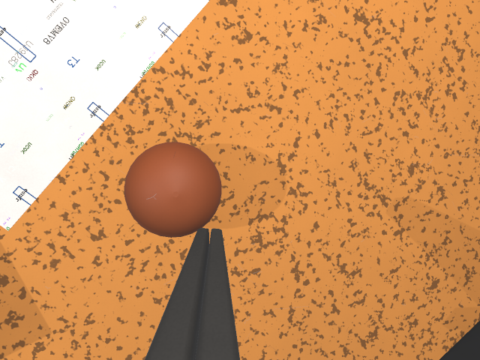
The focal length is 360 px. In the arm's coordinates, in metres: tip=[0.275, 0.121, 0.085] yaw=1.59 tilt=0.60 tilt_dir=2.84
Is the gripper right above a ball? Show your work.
Ball: pixel (172, 189)
Going straight down, the gripper lands at: (195, 212)
Gap right in the picture ≈ -0.012 m
Gap up in the picture ≈ 0.012 m
Picture right, in the arm's axes = (cos(yaw), sin(yaw)) = (cos(1.59), sin(1.59)) = (-0.019, 1.000)
Picture up, in the arm's axes = (-sin(yaw), cos(yaw)) = (-1.000, -0.019)
Move = gap right × picture right + gap up × picture up = -0.012 × (-0.019, 1.000) + 0.012 × (-1.000, -0.019) = (-0.012, -0.012) m
Goal = tip + move = (0.275, 0.121) + (-0.012, -0.012) = (0.263, 0.109) m
Length of the move = √((-0.012)² + (-0.012)²) = 0.017 m
Lined up (within 0.02 m)? 0.017 < 0.02, so yes
